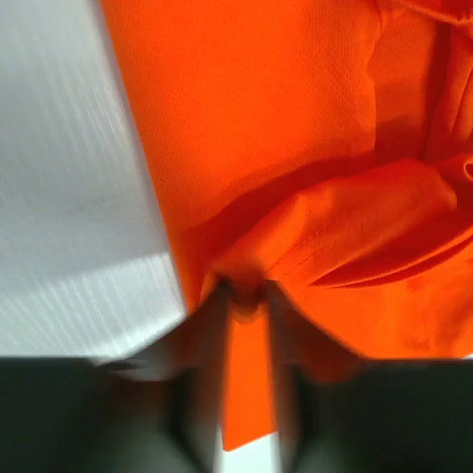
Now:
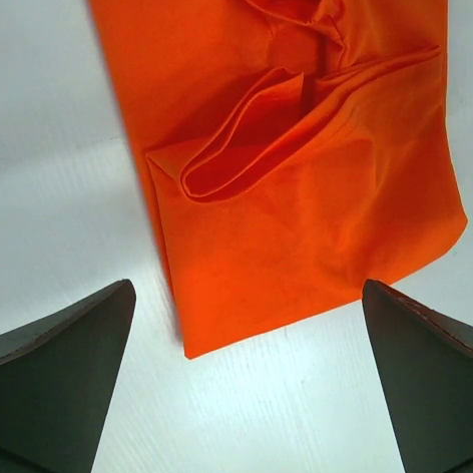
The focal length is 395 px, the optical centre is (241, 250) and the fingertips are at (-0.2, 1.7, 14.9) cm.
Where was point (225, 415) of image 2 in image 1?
out of view
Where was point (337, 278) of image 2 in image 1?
[418, 352]
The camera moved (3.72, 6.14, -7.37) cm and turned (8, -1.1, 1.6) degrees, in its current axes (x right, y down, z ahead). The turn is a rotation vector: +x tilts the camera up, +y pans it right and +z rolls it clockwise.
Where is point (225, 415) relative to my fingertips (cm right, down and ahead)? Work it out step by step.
In image 1: out of view, so can't triangulate
Depth ≈ 31.1 cm
Right of the camera = (x - centre x) · depth / focal length = (225 - 241) · 31.1 / 395 = -1.3 cm
Down from the camera = (y - centre y) · depth / focal length = (415 - 250) · 31.1 / 395 = 13.0 cm
From the fingertips = (right, down, depth) - fingertips = (-1.3, 13.0, 31.1) - (-0.2, 1.7, 14.9) = (-1.1, 11.3, 16.2) cm
Is that point where the fingertips would close? no
